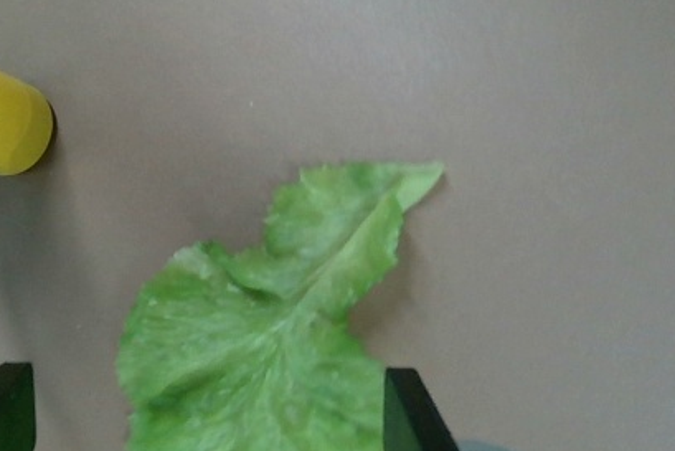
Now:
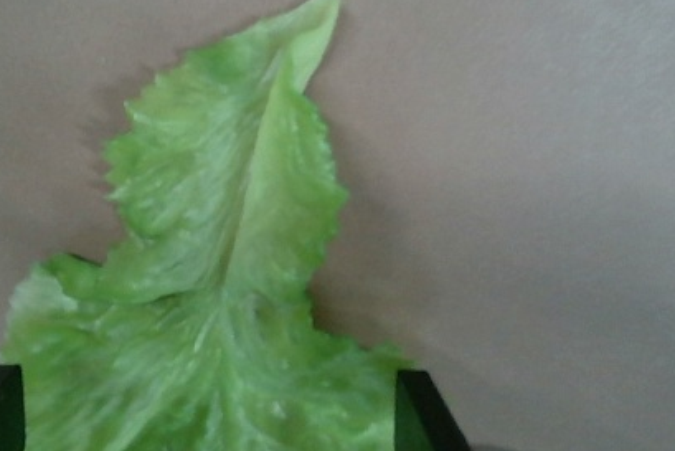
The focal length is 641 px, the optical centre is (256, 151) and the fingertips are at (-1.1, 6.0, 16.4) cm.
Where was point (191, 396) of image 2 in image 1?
[244, 366]
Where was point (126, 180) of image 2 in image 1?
[277, 214]
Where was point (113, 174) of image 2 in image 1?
[272, 207]
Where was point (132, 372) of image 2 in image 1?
[220, 325]
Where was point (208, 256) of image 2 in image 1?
[300, 280]
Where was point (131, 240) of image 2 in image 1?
[261, 250]
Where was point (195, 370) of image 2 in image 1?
[256, 348]
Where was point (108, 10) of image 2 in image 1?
[315, 121]
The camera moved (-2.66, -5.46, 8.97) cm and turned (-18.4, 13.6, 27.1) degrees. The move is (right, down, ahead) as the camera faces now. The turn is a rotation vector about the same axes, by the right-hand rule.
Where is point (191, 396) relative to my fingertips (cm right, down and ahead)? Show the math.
Same point in image 1: (244, 366)
Lens distortion: small
Corrected for the turn = (244, 366) rotated by (18.4, -13.6, -27.1) degrees = (147, 179)
Shift in y = 179 - 396 = -217 px
Pixels from centre = 179 - 151 = 28 px
Depth = (focal length * move down - pixels from centre * move ahead) / shift = (641 * (-5.46) - 28 * 8.97) / (-217) = (-3499.86 - 251.16) / (-217) = -3751.02 / (-217) = 17.3 cm
Right of the camera = (x - centre x) * depth / focal length = (191 - 256) * 17.3 / 641 = -1.8 cm
Down from the camera = (y - centre y) * depth / focal length = (396 - 151) * 17.3 / 641 = 6.6 cm
Offset = (right, down, depth) - fingertips = (-1.8, 6.6, 17.3) - (-1.1, 6.0, 16.4) = (-0.7, 0.6, 0.9) cm
Is that point where the fingertips would close? maybe
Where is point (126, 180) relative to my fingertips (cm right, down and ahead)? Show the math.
Same point in image 1: (277, 214)
Lens distortion: small
Corrected for the turn = (277, 214) rotated by (18.4, -13.6, -27.1) degrees = (104, 31)
Shift in y = 31 - 180 = -149 px
Pixels from centre = 31 - 151 = -120 px
Depth = (focal length * move down - pixels from centre * move ahead) / shift = (641 * (-5.46) - (-120) * 8.97) / (-149) = (-3499.86 - (-1076.4)) / (-149) = -2423.46 / (-149) = 16.3 cm
Right of the camera = (x - centre x) * depth / focal length = (126 - 256) * 16.3 / 641 = -3.3 cm
Down from the camera = (y - centre y) * depth / focal length = (180 - 151) * 16.3 / 641 = 0.7 cm
Offset = (right, down, depth) - fingertips = (-3.3, 0.7, 16.3) - (-1.1, 6.0, 16.4) = (-2.2, -5.3, -0.1) cm
Is that point where the fingertips would close? no
